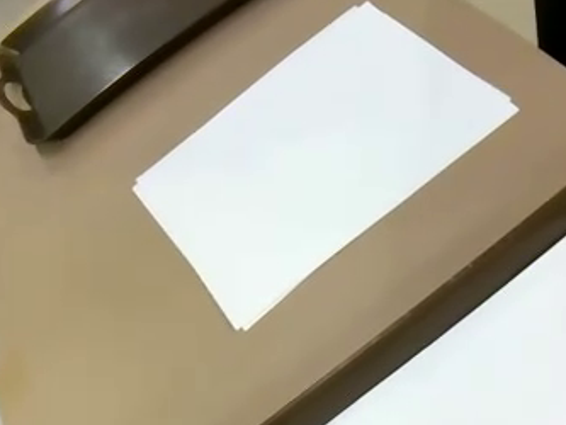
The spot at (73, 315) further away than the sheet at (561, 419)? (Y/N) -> Y
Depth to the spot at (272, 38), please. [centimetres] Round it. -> About 64cm from the camera.
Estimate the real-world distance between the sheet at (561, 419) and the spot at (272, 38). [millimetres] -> That's roughly 466mm.
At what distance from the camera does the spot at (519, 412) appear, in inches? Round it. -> About 14in.
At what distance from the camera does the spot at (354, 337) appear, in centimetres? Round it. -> Depth: 44cm.
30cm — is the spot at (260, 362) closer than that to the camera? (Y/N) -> N
